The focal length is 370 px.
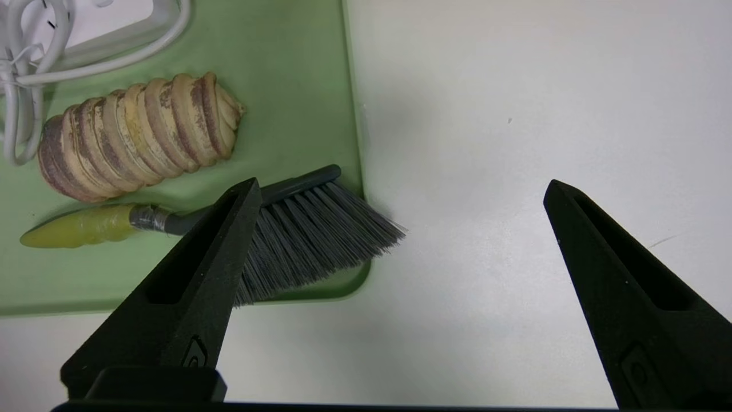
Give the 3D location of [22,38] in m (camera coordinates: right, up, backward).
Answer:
(-0.236, 0.115, -0.251)

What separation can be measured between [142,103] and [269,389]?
243 mm

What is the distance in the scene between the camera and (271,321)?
30.3 centimetres

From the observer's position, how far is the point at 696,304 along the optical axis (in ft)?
0.237

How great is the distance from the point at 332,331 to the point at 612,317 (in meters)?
0.243

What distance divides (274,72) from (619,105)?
9.37 inches

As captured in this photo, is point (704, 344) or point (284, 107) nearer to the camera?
point (704, 344)

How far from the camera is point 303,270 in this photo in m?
0.243

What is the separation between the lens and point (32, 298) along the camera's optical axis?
32.7 centimetres

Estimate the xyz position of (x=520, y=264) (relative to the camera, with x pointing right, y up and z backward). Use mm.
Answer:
(110, -41, -270)

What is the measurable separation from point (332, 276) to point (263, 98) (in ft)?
0.468

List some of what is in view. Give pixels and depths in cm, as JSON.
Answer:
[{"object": "green-handled brush", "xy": [309, 228], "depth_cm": 24.0}, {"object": "ridged tan roll", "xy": [140, 134], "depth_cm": 24.8}]

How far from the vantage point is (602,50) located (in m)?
0.242

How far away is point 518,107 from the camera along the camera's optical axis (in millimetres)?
253

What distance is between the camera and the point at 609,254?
3.27 inches

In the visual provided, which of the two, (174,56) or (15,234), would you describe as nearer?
(174,56)

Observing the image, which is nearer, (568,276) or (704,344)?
(704,344)

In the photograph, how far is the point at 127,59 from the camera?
25.3 cm
